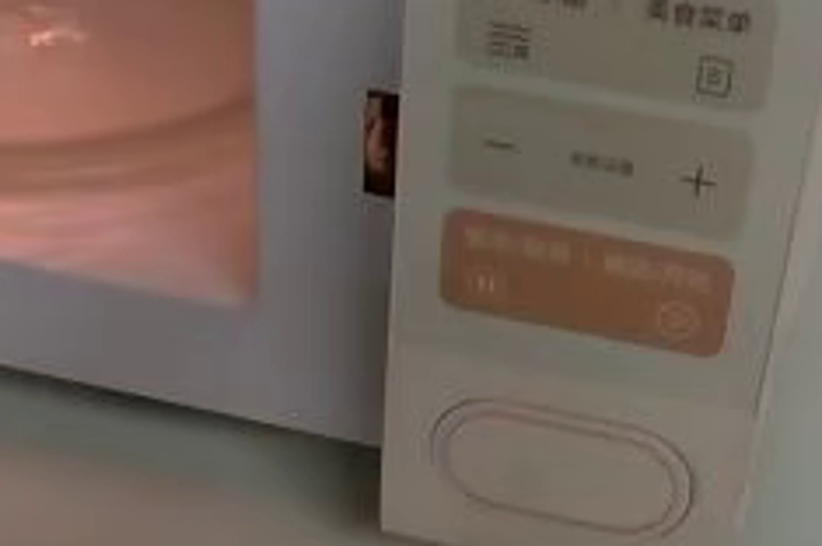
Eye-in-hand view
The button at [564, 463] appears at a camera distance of 29.8 cm.
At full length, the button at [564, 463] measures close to 5.7 cm.
